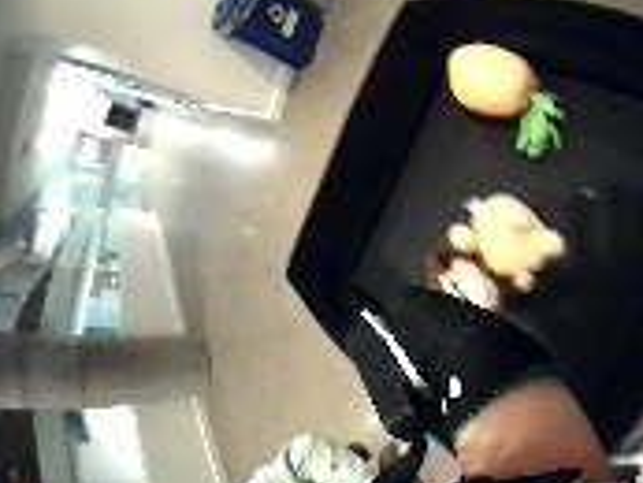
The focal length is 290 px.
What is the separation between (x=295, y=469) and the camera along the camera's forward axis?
50.2 centimetres

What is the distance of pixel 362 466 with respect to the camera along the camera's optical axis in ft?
1.58

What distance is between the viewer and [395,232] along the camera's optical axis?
15.48 inches

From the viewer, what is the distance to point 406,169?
39.3 centimetres

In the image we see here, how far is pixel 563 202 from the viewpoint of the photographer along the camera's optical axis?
0.24m

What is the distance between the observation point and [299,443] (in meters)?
0.55

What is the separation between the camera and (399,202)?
0.40 m

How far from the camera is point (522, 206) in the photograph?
0.26m

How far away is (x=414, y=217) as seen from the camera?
1.229 ft

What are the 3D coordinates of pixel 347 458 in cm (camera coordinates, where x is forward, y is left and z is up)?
(49.4, -4.7, -44.5)
